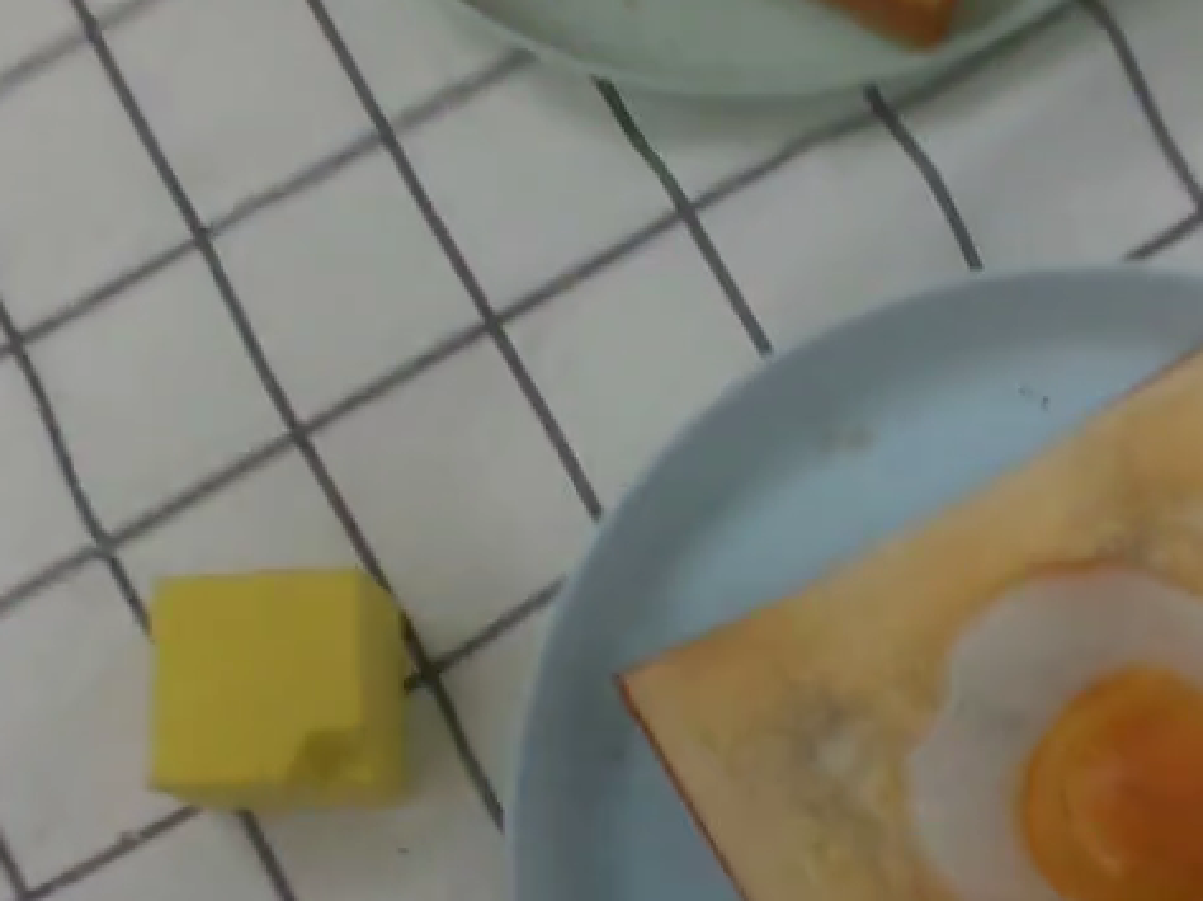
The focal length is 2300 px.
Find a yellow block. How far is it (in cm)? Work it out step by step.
Position in the image: (280, 658)
Edges: (154, 689), (402, 683)
Size in pixels = √((402 - 154)² + (689 - 683)²) = 248 px
True size ≈ 4.2 cm
Depth = focal length · true size / size in pixels = 2300 · 4.2 / 248 = 39.0 cm
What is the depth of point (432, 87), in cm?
43.9
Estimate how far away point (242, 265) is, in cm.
43.6
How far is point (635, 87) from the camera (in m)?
0.429
